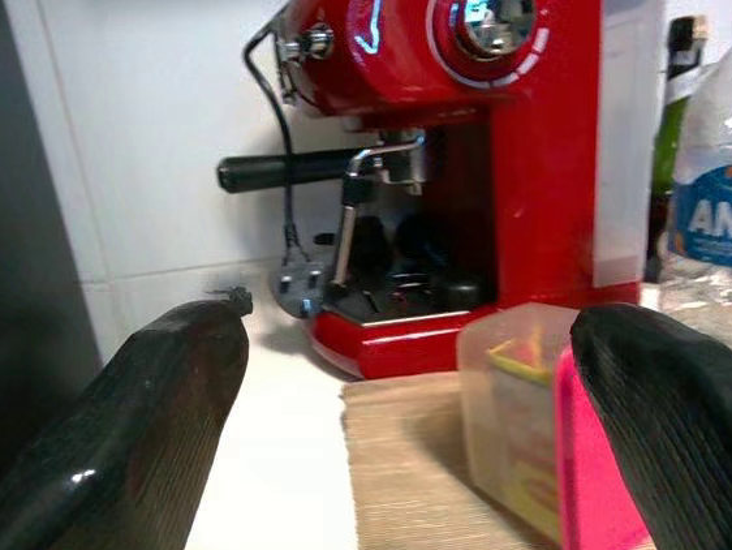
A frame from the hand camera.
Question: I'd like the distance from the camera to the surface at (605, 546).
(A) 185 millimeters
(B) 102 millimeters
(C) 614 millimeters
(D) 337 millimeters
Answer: (A)

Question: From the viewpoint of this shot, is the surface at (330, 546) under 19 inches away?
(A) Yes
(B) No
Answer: (A)

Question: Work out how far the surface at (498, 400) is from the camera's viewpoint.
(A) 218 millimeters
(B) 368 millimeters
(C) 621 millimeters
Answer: (A)

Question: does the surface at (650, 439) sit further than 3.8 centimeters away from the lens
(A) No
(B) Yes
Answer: (B)

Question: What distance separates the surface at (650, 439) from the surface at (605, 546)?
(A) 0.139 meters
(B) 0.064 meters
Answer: (A)

